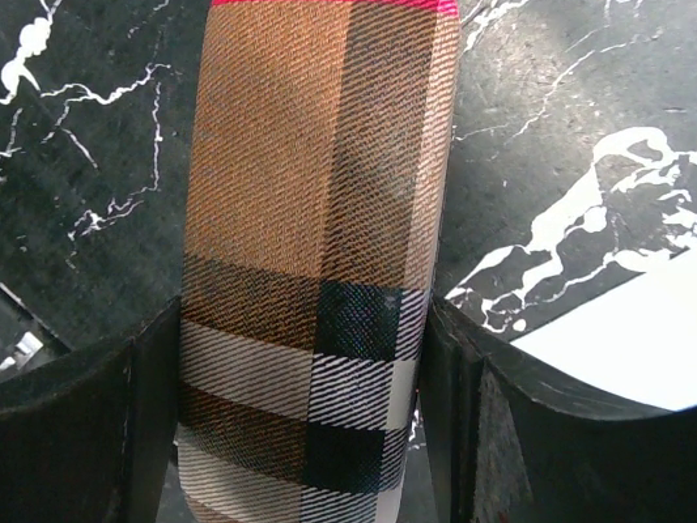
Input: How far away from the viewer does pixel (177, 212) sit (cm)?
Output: The depth is 18.2 cm.
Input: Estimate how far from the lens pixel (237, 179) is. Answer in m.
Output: I'd estimate 0.108 m.
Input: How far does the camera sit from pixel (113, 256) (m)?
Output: It's about 0.191 m away.
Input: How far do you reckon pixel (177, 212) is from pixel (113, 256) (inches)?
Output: approx 1.3 in
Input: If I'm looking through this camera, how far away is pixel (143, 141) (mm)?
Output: Roughly 173 mm from the viewpoint.
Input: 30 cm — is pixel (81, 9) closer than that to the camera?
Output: yes
